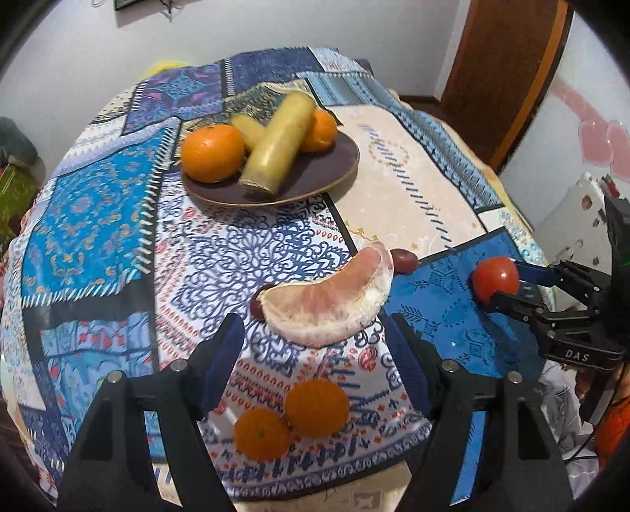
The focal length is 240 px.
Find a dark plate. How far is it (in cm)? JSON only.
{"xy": [322, 177], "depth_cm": 22.9}
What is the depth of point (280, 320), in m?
0.146
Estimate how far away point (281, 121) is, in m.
0.187
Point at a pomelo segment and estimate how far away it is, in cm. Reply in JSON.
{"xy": [330, 301], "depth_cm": 15.5}
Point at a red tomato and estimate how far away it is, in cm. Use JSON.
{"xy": [495, 278], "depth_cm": 16.8}
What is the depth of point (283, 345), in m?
0.155
